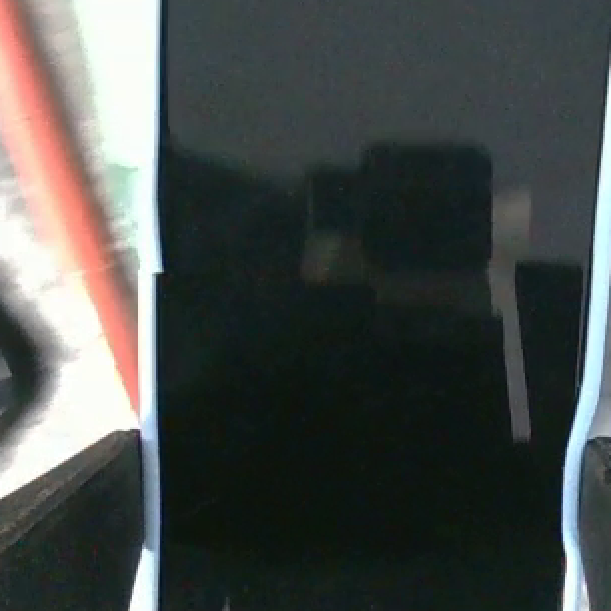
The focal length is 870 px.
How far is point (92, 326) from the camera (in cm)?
22.2
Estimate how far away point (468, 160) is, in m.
0.134
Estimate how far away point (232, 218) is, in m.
0.136
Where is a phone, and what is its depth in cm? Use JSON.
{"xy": [394, 8], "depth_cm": 13.0}
